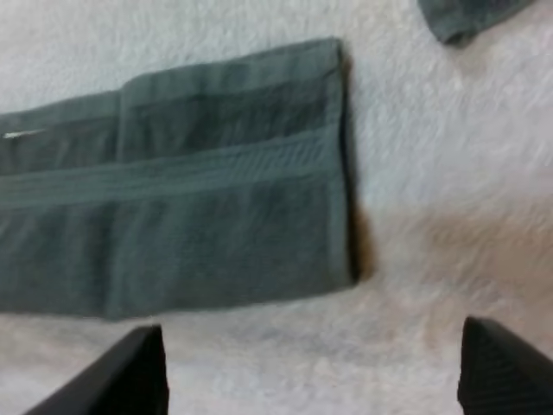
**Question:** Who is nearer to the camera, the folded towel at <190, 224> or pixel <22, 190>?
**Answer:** The folded towel at <190, 224>.

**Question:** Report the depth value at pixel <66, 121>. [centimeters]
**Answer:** 35.7 centimeters.

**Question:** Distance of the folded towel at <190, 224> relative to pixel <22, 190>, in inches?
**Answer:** 5.5 inches.

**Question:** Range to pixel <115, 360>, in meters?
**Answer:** 0.089 meters.

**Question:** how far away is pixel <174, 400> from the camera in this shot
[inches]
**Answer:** 12.2 inches.

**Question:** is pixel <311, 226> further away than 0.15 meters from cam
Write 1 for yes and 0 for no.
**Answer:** 1

